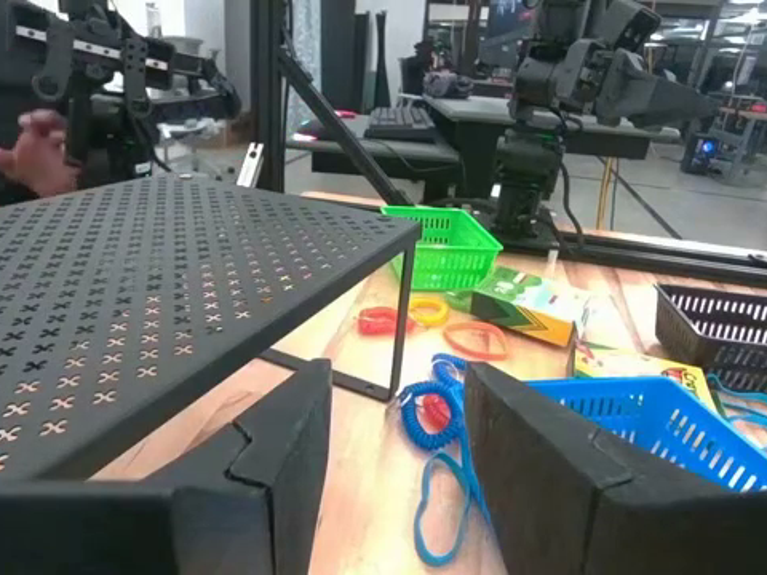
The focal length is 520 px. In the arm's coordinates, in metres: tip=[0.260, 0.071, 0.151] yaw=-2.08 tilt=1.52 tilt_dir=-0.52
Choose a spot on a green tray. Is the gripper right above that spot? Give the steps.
Green tray: at (456, 248)
Going straight down, the gripper lands at: (392, 500)
Gap right in the image ≈ 0.100 m
Gap up in the image ≈ 0.424 m
Image right, in the arm's axes = (cos(yaw), sin(yaw)) = (cos(-2.08), sin(-2.08)) = (-0.487, -0.873)
Image up, in the arm's axes = (-sin(yaw), cos(yaw)) = (0.873, -0.487)
Move = gap right * image right + gap up * image up = 0.100 * (-0.487, -0.873) + 0.424 * (0.873, -0.487) = (0.321, -0.294) m
New position = tip + move = (0.260, 0.071) + (0.321, -0.294) = (0.581, -0.223) m
Length of the move = sqrt(0.321^2 + (-0.294)^2) = 0.435 m
Lined up (within 0.02 m)? 0.435 >= 0.02, so no
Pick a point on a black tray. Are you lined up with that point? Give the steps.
Black tray: at (766, 356)
Going straight down, the gripper lands at: (392, 500)
Gap right in the image ≈ 0.318 m
Gap up in the image ≈ 0.254 m
Image right, in the arm's axes = (cos(yaw), sin(yaw)) = (cos(-2.08), sin(-2.08)) = (-0.487, -0.873)
Image up, in the arm's axes = (-sin(yaw), cos(yaw)) = (0.873, -0.487)
Move = gap right * image right + gap up * image up = 0.318 * (-0.487, -0.873) + 0.254 * (0.873, -0.487) = (0.067, -0.401) m
New position = tip + move = (0.260, 0.071) + (0.067, -0.401) = (0.327, -0.330) m
Length of the move = sqrt(0.067^2 + (-0.401)^2) = 0.407 m
Lined up (within 0.02 m)? 0.407 >= 0.02, so no
